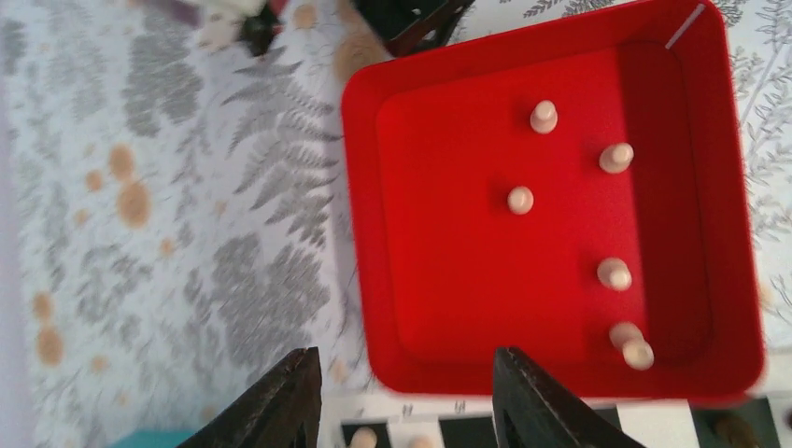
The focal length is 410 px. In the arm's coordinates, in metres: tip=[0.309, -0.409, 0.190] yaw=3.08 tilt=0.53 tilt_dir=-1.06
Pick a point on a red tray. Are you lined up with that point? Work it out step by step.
Red tray: pixel (479, 282)
Spot straight below the gripper: (488, 277)
Error right in the picture ≈ -0.006 m
Error up in the picture ≈ -0.003 m
Picture right, in the arm's axes = (cos(yaw), sin(yaw)) = (cos(3.08), sin(3.08)) = (-0.998, 0.062)
Picture up, in the arm's axes = (-sin(yaw), cos(yaw)) = (-0.062, -0.998)
Move = error right · picture right + error up · picture up = -0.006 · (-0.998, 0.062) + (-0.003) · (-0.062, -0.998) = (0.006, 0.003) m
Goal = tip + move = (0.309, -0.409) + (0.006, 0.003) = (0.315, -0.406) m
Length of the move = √(0.006² + 0.003²) = 0.007 m
Lined up (within 0.02 m)? 0.007 < 0.02, so yes
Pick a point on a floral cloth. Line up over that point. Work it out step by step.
Floral cloth: pixel (176, 139)
Spot straight below the gripper: (488, 277)
Error right in the picture ≈ -0.256 m
Error up in the picture ≈ 0.109 m
Picture right, in the arm's axes = (cos(yaw), sin(yaw)) = (cos(3.08), sin(3.08)) = (-0.998, 0.062)
Picture up, in the arm's axes = (-sin(yaw), cos(yaw)) = (-0.062, -0.998)
Move = error right · picture right + error up · picture up = -0.256 · (-0.998, 0.062) + 0.109 · (-0.062, -0.998) = (0.249, -0.125) m
Goal = tip + move = (0.309, -0.409) + (0.249, -0.125) = (0.558, -0.534) m
Length of the move = √(0.249² + (-0.125)²) = 0.279 m
Lined up to begin with (within 0.02 m)? 0.279 ≥ 0.02, so no
